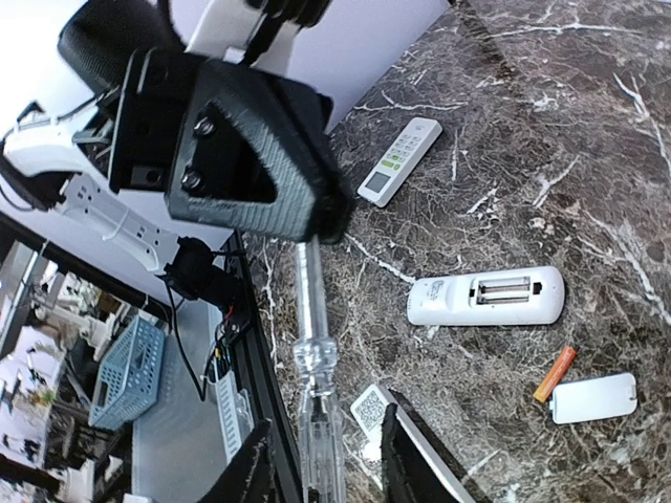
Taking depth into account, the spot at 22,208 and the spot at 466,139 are 84 centimetres apart.
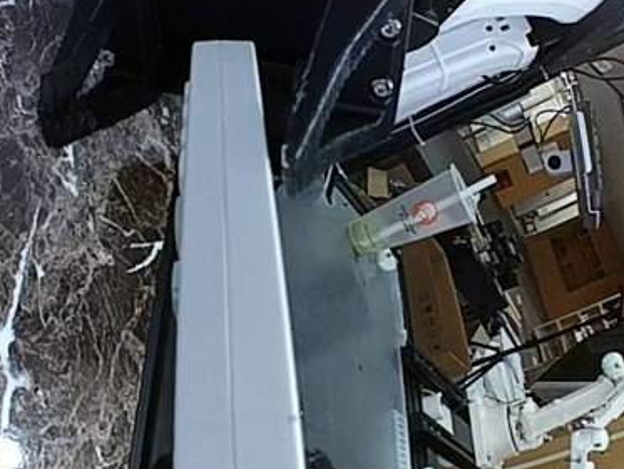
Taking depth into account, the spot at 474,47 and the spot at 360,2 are 36 centimetres apart.
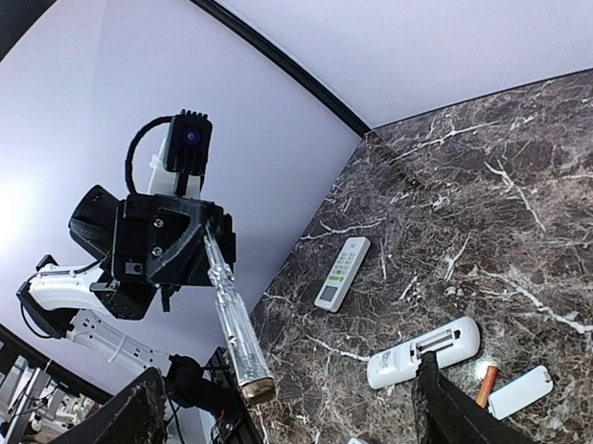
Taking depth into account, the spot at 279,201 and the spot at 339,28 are 45 centimetres apart.
